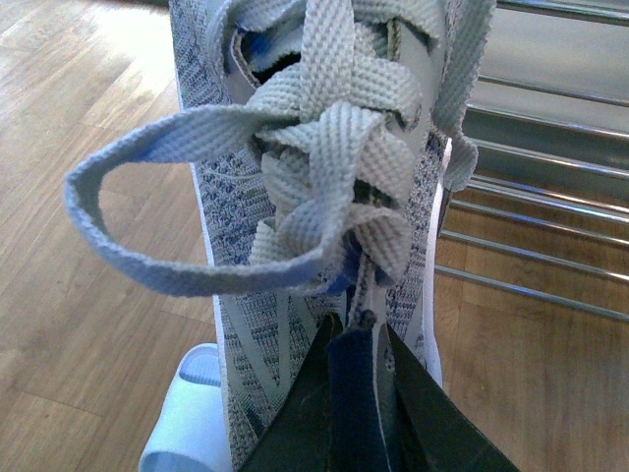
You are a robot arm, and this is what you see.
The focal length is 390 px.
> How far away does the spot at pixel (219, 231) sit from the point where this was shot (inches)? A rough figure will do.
4 in
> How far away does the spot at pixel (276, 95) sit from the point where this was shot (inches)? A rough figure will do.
3 in
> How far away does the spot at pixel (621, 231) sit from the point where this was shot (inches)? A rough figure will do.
25 in
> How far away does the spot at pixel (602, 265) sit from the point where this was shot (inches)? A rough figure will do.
23 in
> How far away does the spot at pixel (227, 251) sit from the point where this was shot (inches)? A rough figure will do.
4 in
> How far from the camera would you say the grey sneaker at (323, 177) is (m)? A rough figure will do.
0.06 m
